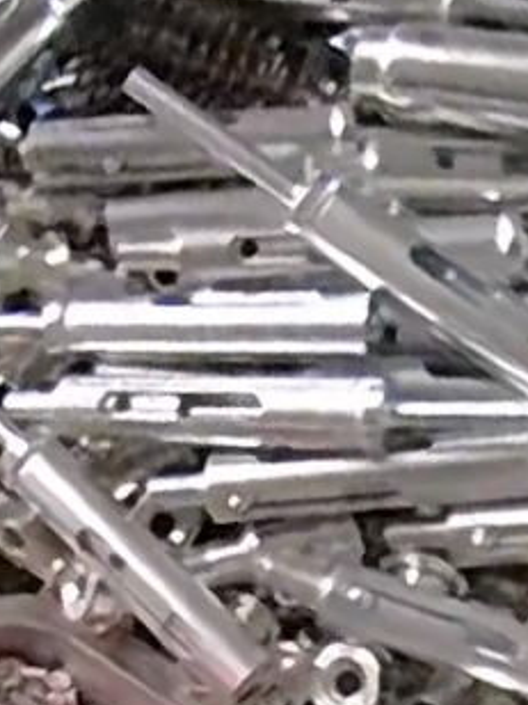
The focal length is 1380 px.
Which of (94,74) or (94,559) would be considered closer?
(94,559)

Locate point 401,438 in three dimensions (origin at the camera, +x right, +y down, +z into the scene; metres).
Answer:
(0.034, 0.022, 0.350)

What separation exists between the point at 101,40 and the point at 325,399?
0.134 m

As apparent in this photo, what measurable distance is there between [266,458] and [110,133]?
100mm

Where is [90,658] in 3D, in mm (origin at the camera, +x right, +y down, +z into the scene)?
(-47, 83, 366)

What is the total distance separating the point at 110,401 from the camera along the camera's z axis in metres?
0.359

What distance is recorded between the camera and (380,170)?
1.224 ft

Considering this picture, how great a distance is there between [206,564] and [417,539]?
0.055m

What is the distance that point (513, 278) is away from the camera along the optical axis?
368 mm

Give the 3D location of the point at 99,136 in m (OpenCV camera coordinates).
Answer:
(-0.045, -0.058, 0.378)

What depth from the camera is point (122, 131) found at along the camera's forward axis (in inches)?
15.05

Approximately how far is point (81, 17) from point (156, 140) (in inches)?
1.93

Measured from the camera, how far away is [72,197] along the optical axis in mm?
386

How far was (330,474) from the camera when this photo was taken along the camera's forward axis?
0.351 meters

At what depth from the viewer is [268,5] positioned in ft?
1.357

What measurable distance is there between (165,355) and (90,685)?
9.2 centimetres

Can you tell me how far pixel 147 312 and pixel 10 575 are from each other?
89 mm

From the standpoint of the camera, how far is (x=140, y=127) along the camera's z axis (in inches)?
15.18

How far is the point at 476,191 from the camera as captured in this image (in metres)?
0.377
